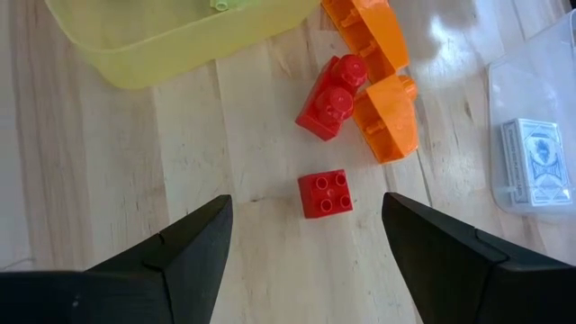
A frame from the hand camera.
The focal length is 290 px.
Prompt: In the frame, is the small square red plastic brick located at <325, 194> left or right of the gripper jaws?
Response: right

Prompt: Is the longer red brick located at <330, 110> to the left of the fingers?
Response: nope

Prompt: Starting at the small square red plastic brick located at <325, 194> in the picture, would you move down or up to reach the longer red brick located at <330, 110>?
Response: up

